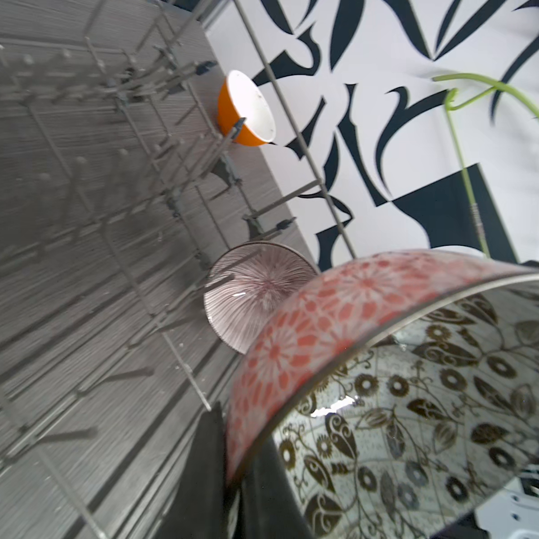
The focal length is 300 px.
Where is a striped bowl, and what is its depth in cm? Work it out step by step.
Location: (255, 298)
Edge pixels: (212, 327), (286, 246)
Size in pixels = √((286 − 212)² + (327 − 246)²) = 110 px
Physical size ≈ 10.2 cm
Distance from the camera = focal length × physical size / size in pixels = 300 × 10.2 / 110 = 27.8 cm
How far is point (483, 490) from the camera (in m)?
0.123
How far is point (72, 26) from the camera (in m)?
0.335
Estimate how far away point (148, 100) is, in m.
0.389
